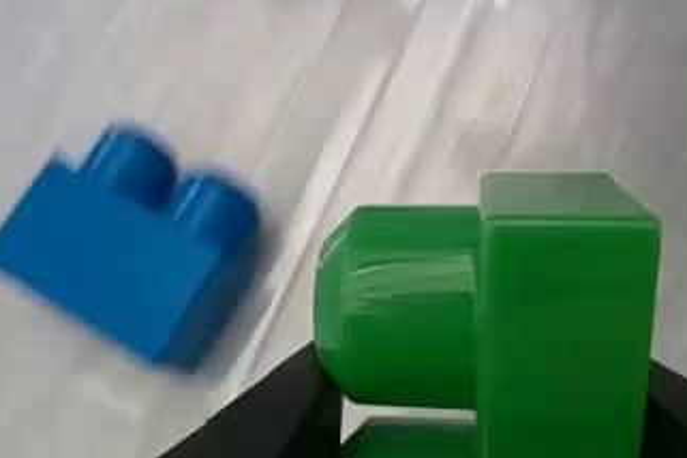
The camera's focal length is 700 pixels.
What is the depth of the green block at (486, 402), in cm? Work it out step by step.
True span ≈ 3.5 cm
Endpoints: (360, 402), (643, 402)
Span in pixels = 643 − 360 = 283 px
Distance from the camera = focal length × true span / span in pixels = 700 × 3.5 / 283 = 8.7 cm
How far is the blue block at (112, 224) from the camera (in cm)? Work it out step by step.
True span ≈ 6.7 cm
Endpoints: (38, 178), (236, 302)
Span in pixels = √((236 − 38)² + (302 − 178)²) = 234 px
Distance from the camera = focal length × true span / span in pixels = 700 × 6.7 / 234 = 20.0 cm
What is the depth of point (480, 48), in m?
0.24
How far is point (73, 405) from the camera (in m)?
0.21
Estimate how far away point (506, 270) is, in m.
0.08
